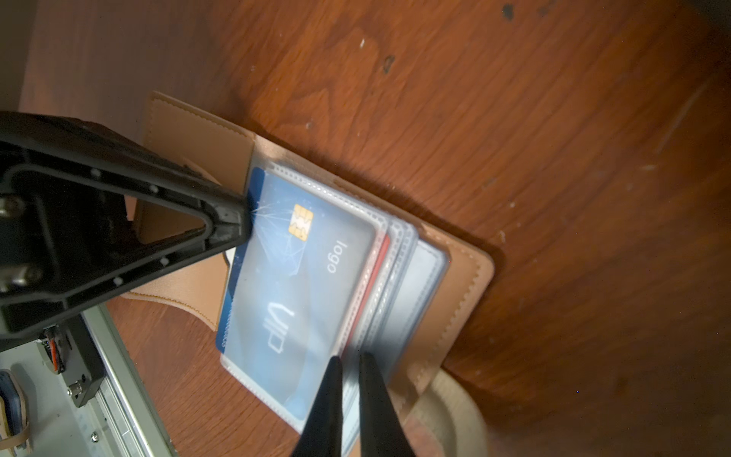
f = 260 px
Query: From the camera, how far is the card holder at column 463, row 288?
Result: approx. 0.081 metres
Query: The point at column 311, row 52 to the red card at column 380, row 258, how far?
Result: approx. 0.077 metres
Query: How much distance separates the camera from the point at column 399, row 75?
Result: approx. 0.084 metres
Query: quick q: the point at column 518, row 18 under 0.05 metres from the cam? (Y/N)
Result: N
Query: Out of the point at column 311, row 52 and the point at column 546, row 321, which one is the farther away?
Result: the point at column 311, row 52
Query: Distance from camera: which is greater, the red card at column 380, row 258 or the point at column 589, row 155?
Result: the red card at column 380, row 258
